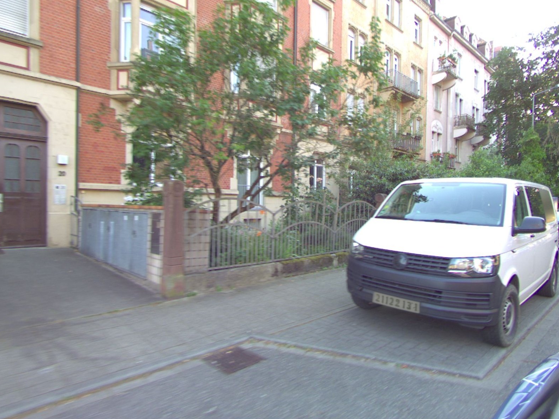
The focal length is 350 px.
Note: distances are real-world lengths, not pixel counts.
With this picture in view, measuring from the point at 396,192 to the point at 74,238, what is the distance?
8470 mm

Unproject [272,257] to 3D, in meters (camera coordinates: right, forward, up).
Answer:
(-0.14, 7.03, -0.93)

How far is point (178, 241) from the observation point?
524 cm

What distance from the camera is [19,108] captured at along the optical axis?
28.7ft

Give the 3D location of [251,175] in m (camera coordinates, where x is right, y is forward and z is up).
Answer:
(-1.25, 15.23, 1.44)

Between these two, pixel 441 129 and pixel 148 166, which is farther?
pixel 441 129

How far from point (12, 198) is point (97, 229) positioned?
3.04m

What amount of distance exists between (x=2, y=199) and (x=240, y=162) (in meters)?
6.38

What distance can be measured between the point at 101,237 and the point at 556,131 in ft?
93.3

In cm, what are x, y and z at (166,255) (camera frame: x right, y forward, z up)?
(-173, 525, -67)

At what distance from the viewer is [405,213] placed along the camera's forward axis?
5159 millimetres

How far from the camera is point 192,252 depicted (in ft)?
19.0

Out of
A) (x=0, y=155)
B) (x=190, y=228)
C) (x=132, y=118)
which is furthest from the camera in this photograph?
(x=0, y=155)

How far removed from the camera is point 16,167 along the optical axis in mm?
8704

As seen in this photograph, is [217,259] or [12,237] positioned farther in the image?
[12,237]

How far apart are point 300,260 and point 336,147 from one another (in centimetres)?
236

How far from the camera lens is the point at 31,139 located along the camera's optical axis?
29.1 ft

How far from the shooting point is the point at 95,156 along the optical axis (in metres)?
9.96

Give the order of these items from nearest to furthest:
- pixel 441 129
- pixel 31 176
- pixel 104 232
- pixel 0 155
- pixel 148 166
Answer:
pixel 148 166, pixel 104 232, pixel 0 155, pixel 31 176, pixel 441 129

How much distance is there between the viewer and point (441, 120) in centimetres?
2834

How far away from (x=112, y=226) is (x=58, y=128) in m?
4.16

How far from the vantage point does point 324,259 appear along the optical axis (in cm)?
802

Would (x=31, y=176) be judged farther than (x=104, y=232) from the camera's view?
Yes
